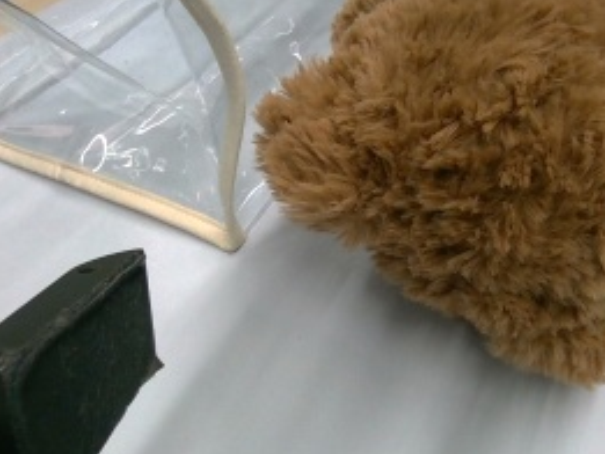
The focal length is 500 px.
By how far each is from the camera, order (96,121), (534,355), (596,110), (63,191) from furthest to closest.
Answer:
(96,121)
(63,191)
(534,355)
(596,110)

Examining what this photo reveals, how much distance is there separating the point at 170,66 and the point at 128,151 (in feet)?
0.271

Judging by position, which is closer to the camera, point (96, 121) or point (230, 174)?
point (230, 174)

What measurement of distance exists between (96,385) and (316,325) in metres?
0.147

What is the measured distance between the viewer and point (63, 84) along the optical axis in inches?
13.52

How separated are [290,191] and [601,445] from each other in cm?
14.2

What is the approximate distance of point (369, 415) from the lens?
0.185 meters

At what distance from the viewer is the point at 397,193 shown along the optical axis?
13.3 cm

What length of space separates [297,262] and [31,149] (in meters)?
0.183

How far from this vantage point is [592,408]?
17.7 centimetres

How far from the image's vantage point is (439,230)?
5.05 inches

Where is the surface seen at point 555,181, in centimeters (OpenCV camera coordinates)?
(5.8, -1.0, 11.1)

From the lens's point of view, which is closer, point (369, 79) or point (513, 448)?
point (369, 79)

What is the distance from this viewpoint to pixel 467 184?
0.402 feet

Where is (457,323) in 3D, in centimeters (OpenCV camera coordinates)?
(6.4, 4.0, 20.3)

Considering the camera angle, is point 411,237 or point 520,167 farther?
point 411,237

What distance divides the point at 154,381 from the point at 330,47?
0.786ft

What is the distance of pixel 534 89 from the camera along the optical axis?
0.113 metres

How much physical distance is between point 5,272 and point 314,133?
0.603ft

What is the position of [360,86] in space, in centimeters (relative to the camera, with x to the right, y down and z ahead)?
(1.7, -4.0, 14.3)

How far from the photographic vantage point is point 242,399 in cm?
19.6

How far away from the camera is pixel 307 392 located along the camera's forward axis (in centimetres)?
19.4

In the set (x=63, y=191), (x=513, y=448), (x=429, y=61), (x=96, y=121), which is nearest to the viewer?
(x=429, y=61)
